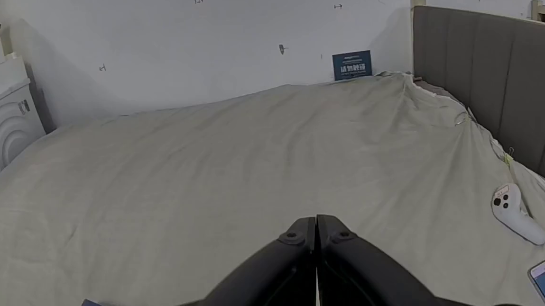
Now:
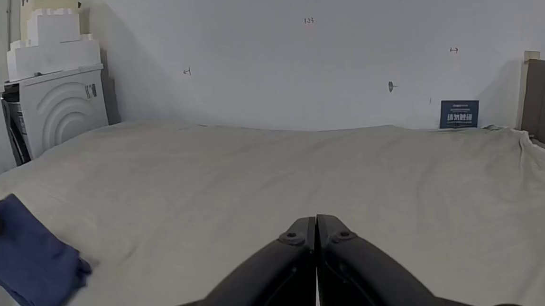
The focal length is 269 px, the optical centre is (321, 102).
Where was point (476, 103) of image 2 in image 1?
[367, 53]
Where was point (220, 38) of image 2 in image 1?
[125, 31]
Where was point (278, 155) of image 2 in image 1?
[183, 129]
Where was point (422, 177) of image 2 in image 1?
[300, 129]
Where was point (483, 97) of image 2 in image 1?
[374, 46]
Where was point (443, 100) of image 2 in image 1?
[334, 54]
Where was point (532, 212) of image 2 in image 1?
[394, 151]
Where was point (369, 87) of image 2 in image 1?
[262, 53]
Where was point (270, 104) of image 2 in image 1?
[178, 84]
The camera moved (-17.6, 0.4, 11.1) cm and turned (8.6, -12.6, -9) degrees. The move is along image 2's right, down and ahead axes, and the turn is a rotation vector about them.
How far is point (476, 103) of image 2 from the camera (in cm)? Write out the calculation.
Match in image 1: (367, 53)
Lens distortion: too large to triangulate
Estimated depth: about 104.8 cm
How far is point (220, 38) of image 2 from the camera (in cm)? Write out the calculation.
Match in image 1: (125, 31)
Lens distortion: too large to triangulate
Estimated depth: about 118.6 cm
